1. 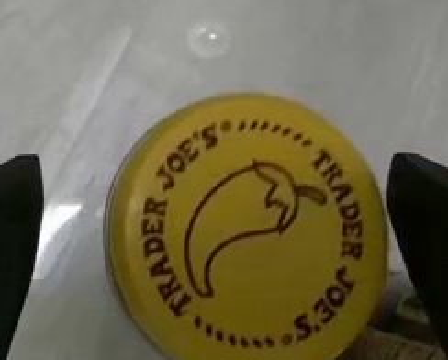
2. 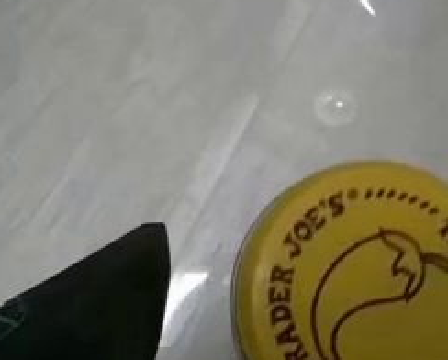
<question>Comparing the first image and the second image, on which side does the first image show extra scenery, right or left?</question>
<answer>right</answer>
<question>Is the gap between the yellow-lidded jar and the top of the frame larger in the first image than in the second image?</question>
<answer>no</answer>
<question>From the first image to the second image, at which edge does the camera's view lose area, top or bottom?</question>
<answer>bottom</answer>
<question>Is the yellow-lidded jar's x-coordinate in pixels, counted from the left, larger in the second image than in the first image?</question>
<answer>yes</answer>
